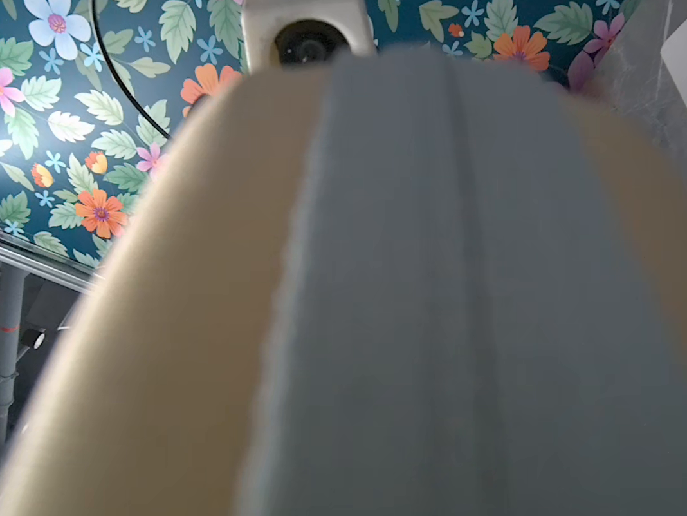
Q1. Camera distance of the spot at (662, 23)?
[A] 99.5 centimetres
[B] 206.9 centimetres
[C] 430.4 centimetres
[D] 47.8 centimetres
A1. D

Q2. Camera distance of the spot at (171, 97)?
[A] 32.0 centimetres
[B] 65.7 centimetres
[C] 134.9 centimetres
[D] 277.1 centimetres
A2. B

Q3. Camera distance of the spot at (669, 84)?
[A] 11.2 centimetres
[B] 43.7 centimetres
[C] 22.1 centimetres
A3. B

Q4. Camera distance of the spot at (37, 183)?
[A] 74.9 centimetres
[B] 43.2 centimetres
A4. A

Q5. Camera distance of the spot at (673, 150)?
[A] 222.7 centimetres
[B] 125.6 centimetres
[C] 40.0 centimetres
[D] 70.9 centimetres
A5. C

Q6. Camera distance of the spot at (554, 30)?
[A] 59.1 centimetres
[B] 289.0 centimetres
[C] 170.3 centimetres
[D] 100.4 centimetres
A6. A

